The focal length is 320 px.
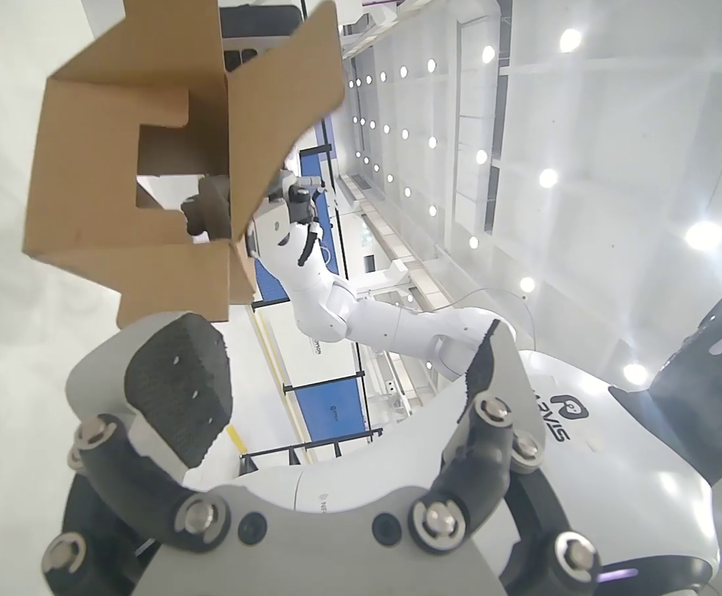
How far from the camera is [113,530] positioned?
5.8 cm

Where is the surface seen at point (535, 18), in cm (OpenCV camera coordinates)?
(211.7, -337.3, 386.3)

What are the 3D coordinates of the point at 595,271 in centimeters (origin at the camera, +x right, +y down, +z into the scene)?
(281.6, -31.6, 402.2)

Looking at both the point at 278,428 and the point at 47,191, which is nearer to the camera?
the point at 47,191

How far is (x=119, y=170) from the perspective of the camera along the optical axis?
0.11 metres

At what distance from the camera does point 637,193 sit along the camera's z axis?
3.46 meters

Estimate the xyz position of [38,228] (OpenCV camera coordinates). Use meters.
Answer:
(-0.122, -0.027, 0.103)

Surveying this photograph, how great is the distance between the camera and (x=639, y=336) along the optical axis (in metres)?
3.73

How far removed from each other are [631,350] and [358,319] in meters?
4.57

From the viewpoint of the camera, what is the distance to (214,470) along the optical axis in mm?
1757

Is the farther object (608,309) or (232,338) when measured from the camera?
(608,309)

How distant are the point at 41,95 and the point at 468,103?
19.562 ft

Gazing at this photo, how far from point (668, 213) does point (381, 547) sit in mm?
4503

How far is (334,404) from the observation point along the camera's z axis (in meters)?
3.67

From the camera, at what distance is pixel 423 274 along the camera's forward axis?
264.27 inches

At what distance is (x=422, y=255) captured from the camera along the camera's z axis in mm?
6959

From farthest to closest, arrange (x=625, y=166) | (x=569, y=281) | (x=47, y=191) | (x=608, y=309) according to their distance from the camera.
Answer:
(x=569, y=281) > (x=608, y=309) > (x=625, y=166) > (x=47, y=191)

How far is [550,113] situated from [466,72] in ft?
5.50

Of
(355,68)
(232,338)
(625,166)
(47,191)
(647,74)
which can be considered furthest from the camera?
(355,68)

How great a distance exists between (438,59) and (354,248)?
11.910 feet

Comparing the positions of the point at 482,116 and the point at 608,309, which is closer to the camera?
the point at 608,309

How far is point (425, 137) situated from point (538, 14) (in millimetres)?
2601

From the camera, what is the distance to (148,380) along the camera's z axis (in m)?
0.08
